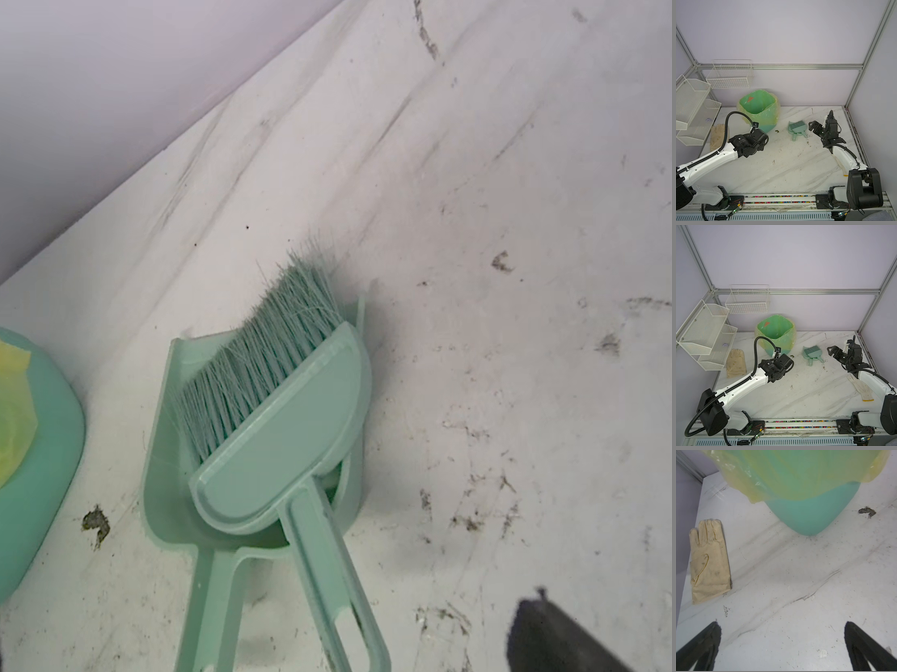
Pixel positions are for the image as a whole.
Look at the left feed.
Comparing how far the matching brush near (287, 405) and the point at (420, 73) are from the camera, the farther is the point at (420, 73).
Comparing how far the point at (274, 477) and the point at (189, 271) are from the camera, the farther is the point at (189, 271).
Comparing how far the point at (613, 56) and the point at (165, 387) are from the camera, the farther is the point at (165, 387).
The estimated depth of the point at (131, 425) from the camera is 37.1 centimetres.
